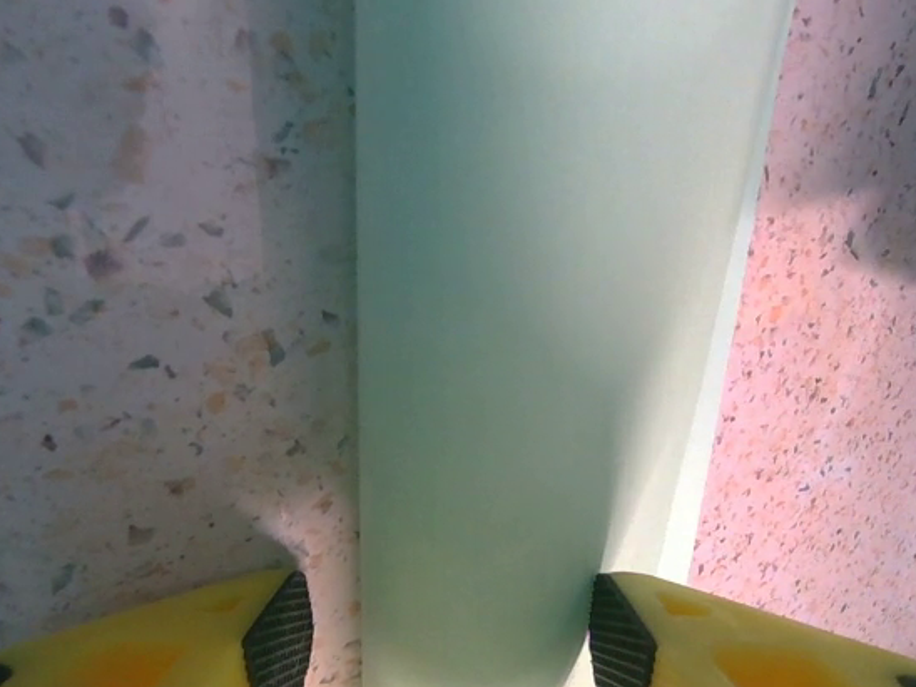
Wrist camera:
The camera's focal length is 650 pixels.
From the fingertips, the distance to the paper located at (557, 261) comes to 5.0cm.
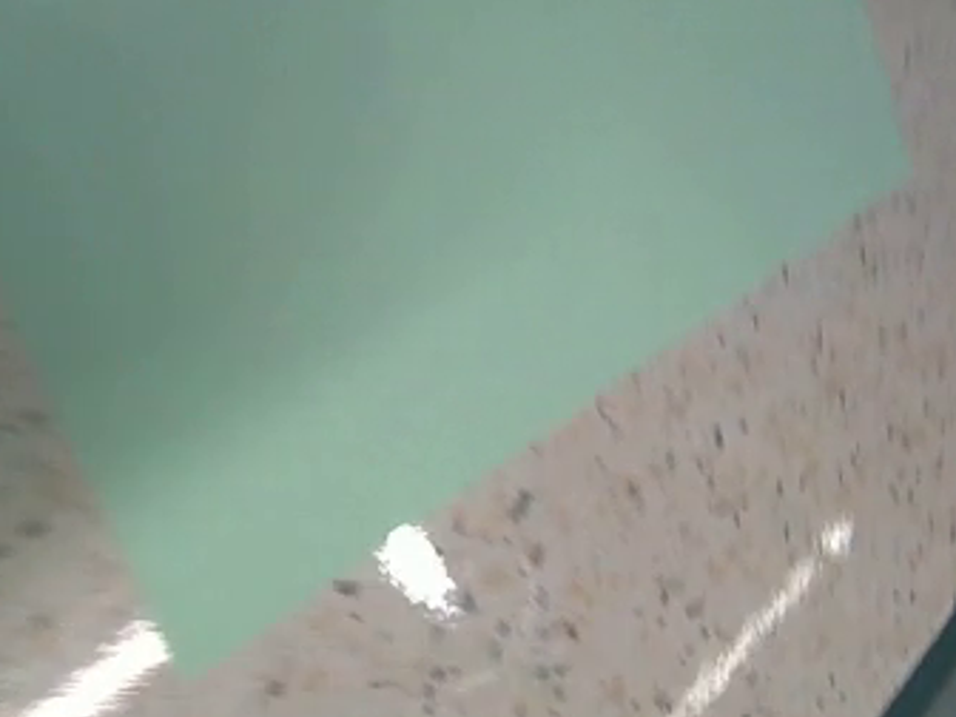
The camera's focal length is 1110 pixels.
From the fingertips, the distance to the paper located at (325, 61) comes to 9.6cm.
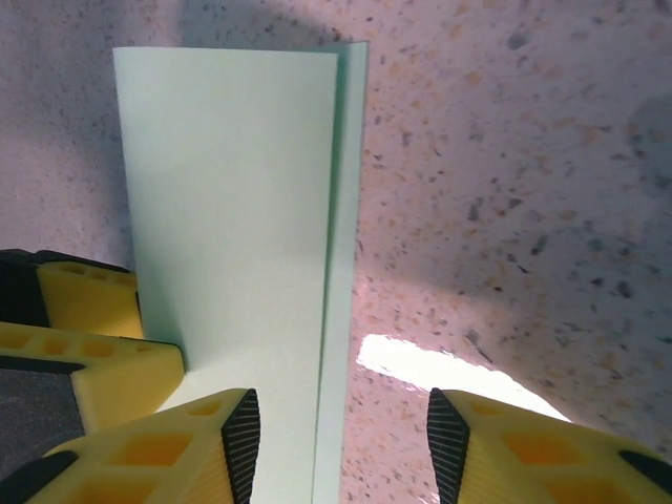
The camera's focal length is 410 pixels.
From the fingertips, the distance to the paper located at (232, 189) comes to 7.6cm.
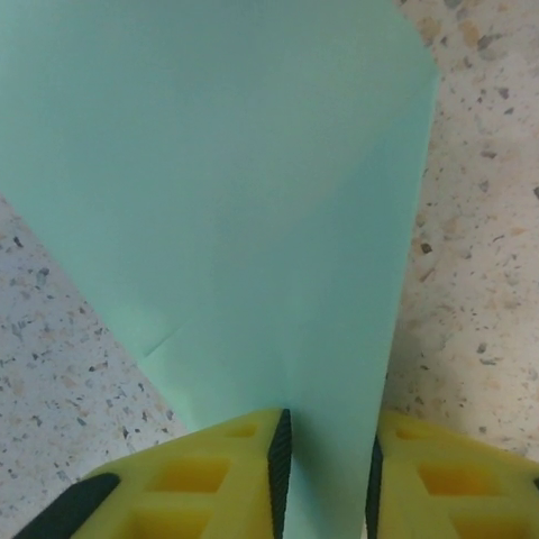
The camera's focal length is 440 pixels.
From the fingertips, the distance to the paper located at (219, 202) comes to 5.5cm.
